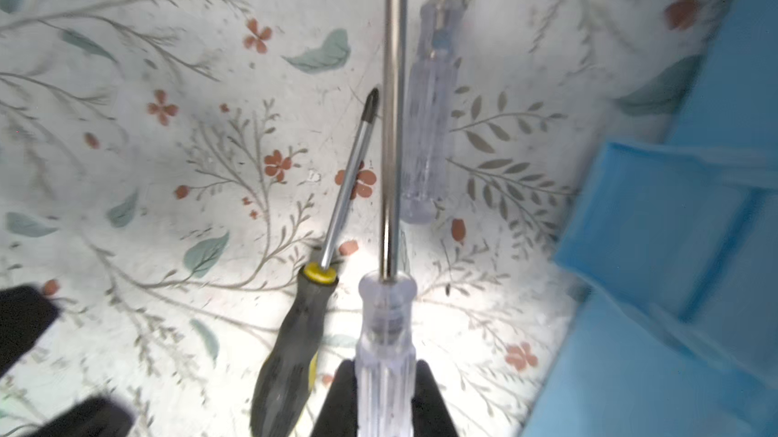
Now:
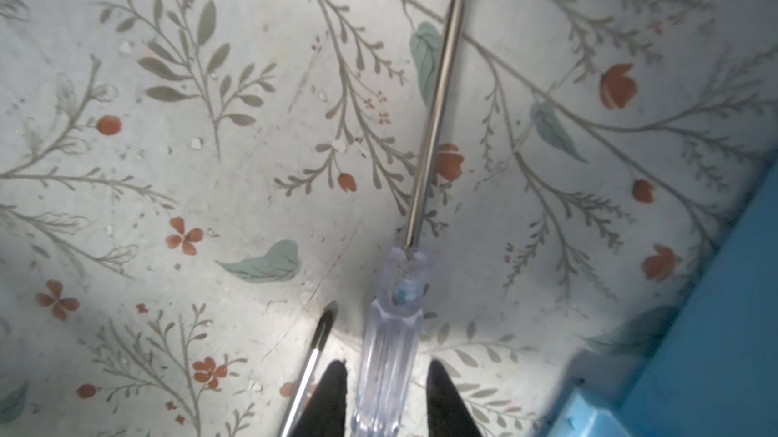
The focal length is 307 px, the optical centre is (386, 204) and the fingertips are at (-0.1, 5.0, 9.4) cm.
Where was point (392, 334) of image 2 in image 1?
[429, 76]
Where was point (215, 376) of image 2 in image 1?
[282, 169]
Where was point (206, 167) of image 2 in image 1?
out of view
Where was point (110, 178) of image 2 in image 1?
out of view
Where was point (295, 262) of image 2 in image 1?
[346, 49]
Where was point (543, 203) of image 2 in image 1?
out of view
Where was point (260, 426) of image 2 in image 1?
[318, 217]
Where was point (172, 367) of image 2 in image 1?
[247, 162]
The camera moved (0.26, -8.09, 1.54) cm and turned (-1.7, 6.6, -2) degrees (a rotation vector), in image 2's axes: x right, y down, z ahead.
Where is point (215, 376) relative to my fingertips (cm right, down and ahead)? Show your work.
In image 1: (282, 169)
Lens distortion: small
With the camera's turn undone = (282, 169) rotated by (1.7, -6.6, 2) degrees = (242, 153)
Parallax in y = 153 − 376 = -223 px
Pixels from centre = 153 − 204 = -51 px
Depth = (focal length × move down − pixels from centre × move ahead) / parallax = (307 × (-8.09) − (-51) × 1.54) / (-223) = (-2483.63 − (-78.54)) / (-223) = -2405.09 / (-223) = 10.8 cm
Right of the camera ≈ -6.0 cm
Down from the camera ≈ 5.7 cm
Offset = (right, down, depth) − fingertips = (-6.0, 5.7, 10.8) − (-0.1, 5.0, 9.4) = (-5.9, 0.7, 1.4) cm
Between the fingers? no
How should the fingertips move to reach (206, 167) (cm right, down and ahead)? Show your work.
In image 1: out of view, so can't triangulate
Depth ≈ 9.7 cm
Right of the camera = (x − centre x) × depth / focal length = (206 − 386) × 9.7 / 307 = -5.7 cm
Down from the camera = (y − centre y) × depth / focal length = (167 − 204) × 9.7 / 307 = -1.2 cm
Offset = (right, down, depth) − fingertips = (-5.7, -1.2, 9.7) − (-0.1, 5.0, 9.4) = (-5.6, -6.2, 0.3) cm
Between the fingers? no
